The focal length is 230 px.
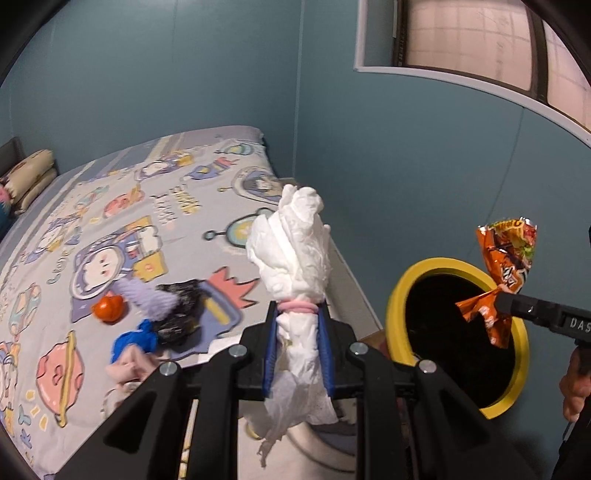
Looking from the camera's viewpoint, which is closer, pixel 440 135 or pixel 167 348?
pixel 167 348

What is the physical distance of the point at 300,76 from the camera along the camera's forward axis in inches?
48.01

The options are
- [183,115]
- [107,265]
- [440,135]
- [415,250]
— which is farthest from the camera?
[183,115]

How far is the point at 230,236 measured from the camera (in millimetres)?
445

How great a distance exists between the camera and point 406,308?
11.38 inches

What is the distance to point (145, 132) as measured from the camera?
1190 millimetres

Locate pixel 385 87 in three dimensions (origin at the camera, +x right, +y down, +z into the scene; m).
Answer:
(0.286, -0.520, 0.543)

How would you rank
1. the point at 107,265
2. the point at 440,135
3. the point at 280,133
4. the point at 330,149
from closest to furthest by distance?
1. the point at 107,265
2. the point at 440,135
3. the point at 330,149
4. the point at 280,133

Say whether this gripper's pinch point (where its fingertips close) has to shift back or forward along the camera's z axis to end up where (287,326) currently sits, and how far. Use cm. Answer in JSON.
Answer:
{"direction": "back", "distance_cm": 3.2}

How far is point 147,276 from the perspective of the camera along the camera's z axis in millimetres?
361

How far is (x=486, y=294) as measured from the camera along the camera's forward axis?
0.151 m

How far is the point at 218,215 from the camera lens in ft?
1.645

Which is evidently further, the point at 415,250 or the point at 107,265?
the point at 415,250

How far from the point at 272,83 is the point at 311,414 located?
66.34 inches

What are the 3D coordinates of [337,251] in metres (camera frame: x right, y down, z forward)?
(0.211, 0.005, 1.135)

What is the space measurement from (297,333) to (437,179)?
553mm

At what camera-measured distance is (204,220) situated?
486mm

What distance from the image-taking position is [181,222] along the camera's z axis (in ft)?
1.576

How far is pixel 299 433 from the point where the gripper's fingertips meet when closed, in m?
0.179

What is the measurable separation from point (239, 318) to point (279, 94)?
1.549 m

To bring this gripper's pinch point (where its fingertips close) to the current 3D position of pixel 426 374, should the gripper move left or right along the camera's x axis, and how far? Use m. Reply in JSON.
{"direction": "right", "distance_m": 0.045}

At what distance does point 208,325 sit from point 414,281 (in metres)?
0.306

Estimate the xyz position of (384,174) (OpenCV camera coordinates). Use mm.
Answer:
(292, -251, 678)

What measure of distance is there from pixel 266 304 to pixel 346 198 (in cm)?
76.3

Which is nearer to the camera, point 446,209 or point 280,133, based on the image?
point 446,209

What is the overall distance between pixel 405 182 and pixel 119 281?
28.79 inches

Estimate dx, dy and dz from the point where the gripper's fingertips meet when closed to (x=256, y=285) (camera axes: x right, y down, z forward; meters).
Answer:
(-0.063, 0.021, 0.229)
